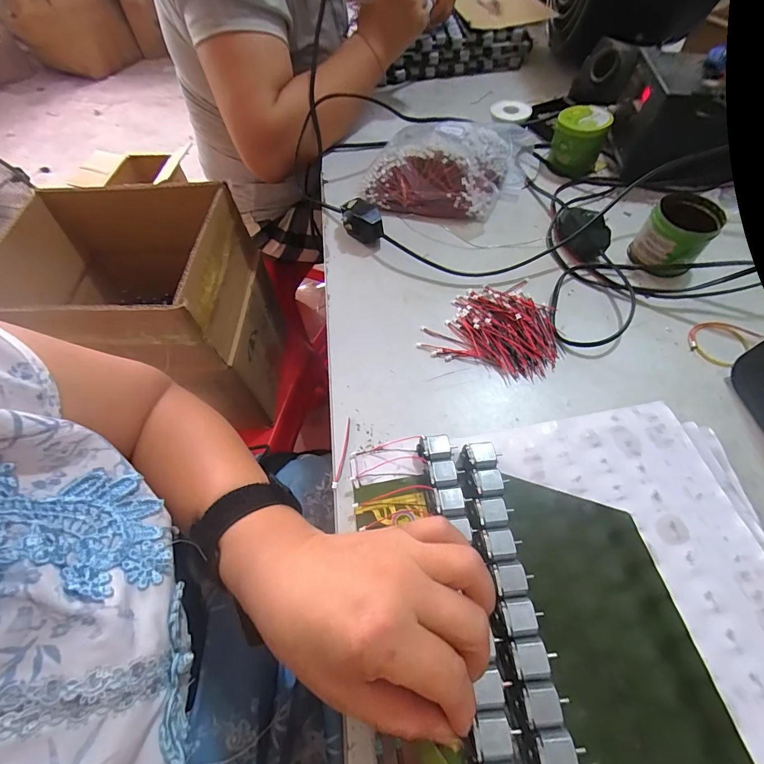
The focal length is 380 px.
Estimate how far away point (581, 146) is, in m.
0.425
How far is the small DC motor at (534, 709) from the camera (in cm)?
20.3
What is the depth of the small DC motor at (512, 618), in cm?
22.2
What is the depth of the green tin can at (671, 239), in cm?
36.1
